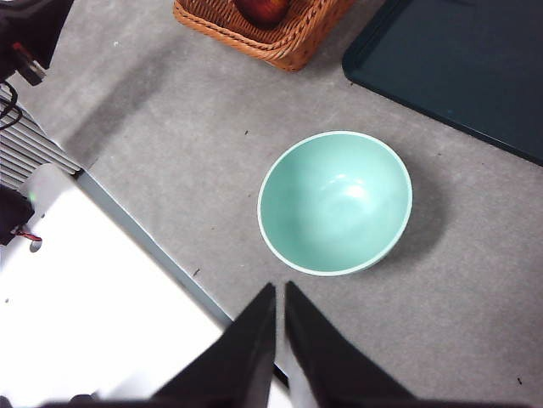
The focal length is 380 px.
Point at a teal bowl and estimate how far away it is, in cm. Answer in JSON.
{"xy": [335, 201], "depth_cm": 35.0}
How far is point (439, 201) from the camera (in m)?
0.321
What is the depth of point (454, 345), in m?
0.278
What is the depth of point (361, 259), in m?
0.300
